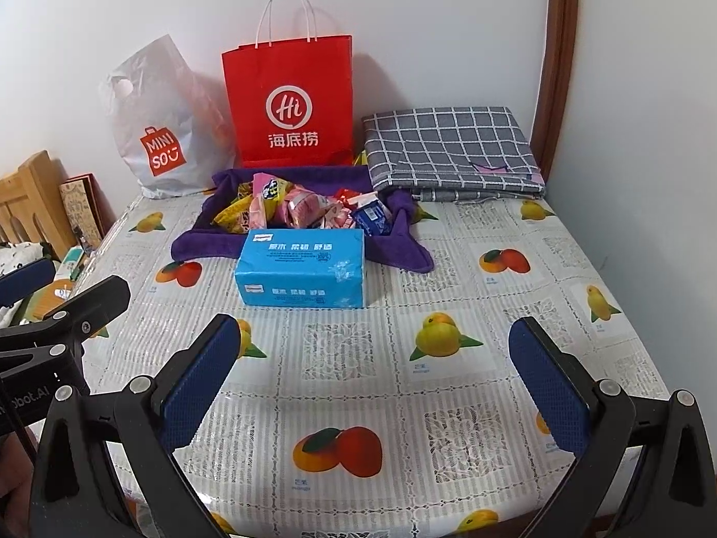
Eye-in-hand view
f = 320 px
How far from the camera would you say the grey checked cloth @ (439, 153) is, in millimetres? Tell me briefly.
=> The grey checked cloth @ (439, 153) sits about 596 mm away.
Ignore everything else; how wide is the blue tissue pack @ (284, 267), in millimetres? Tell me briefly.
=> roughly 97 mm
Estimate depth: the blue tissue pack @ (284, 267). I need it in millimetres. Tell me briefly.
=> Approximately 353 mm.
